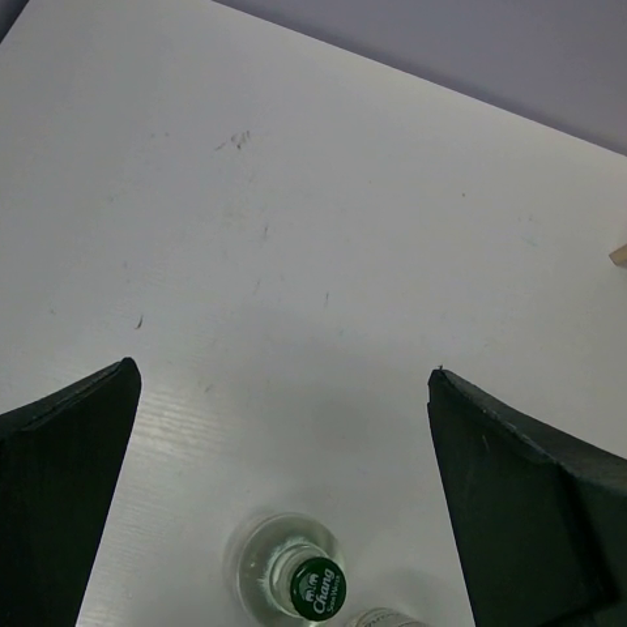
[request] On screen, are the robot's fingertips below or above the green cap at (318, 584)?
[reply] above
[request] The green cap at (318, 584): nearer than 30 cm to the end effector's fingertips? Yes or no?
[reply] yes
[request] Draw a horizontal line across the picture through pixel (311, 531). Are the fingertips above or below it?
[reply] above
